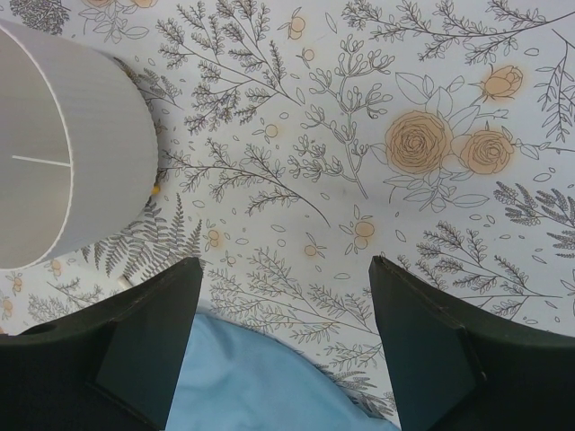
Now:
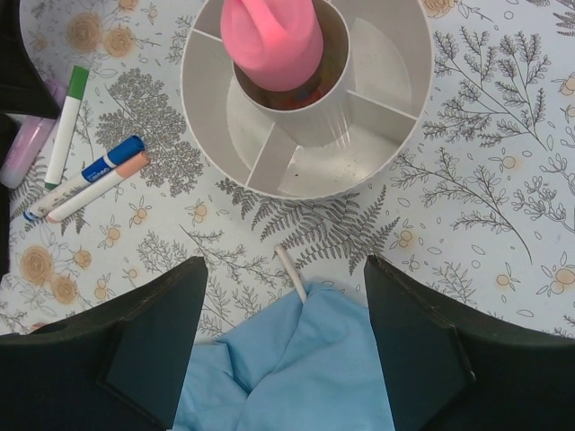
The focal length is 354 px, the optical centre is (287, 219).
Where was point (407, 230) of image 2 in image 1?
[212, 229]
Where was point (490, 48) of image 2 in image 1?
[210, 18]
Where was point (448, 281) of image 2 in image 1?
[265, 266]
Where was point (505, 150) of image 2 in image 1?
[263, 119]
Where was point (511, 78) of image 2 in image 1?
[241, 41]
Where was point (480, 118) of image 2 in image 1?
[229, 95]
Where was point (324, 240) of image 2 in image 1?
[153, 260]
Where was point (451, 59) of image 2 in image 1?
[182, 44]
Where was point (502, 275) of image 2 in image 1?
[308, 245]
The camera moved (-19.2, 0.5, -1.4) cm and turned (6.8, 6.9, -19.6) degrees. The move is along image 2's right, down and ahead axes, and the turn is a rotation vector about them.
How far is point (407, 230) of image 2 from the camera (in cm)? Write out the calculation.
Match in image 1: (212, 229)
Lens distortion: small
With the camera's turn undone = (212, 229) rotated by (-6.8, -6.9, 19.6) degrees = (160, 237)
Parallax in x = 160 − 407 = -247 px
Pixels from centre = 160 − 287 = -127 px
Depth = (focal length × move right − pixels from centre × move ahead) / parallax = (354 × (-19.2) − (-127) × (-1.4)) / (-247) = (-6796.8 − 177.8) / (-247) = -6974.6 / (-247) = 28.2 cm
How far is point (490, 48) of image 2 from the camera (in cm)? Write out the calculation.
Match in image 1: (210, 18)
Lens distortion: small
With the camera's turn undone = (210, 18) rotated by (-6.8, -6.9, 19.6) degrees = (234, 46)
Parallax in x = 234 − 490 = -256 px
Pixels from centre = 234 − 287 = -53 px
Depth = (focal length × move right − pixels from centre × move ahead) / parallax = (354 × (-19.2) − (-53) × (-1.4)) / (-256) = (-6796.8 − 74.2) / (-256) = -6871 / (-256) = 26.8 cm
